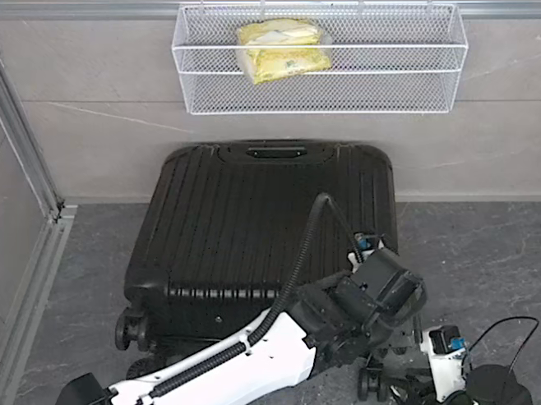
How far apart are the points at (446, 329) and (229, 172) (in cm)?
44.2
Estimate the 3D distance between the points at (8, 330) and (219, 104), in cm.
57.3
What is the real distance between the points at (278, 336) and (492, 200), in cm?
82.3
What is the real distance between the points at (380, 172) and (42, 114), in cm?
63.9
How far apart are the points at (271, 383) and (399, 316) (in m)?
0.172
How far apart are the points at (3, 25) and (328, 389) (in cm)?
79.0
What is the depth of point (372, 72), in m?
0.898
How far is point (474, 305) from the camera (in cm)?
107.7
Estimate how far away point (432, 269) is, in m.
1.130
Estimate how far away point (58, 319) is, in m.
1.058
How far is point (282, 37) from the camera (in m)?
0.885
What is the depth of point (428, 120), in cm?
110.8
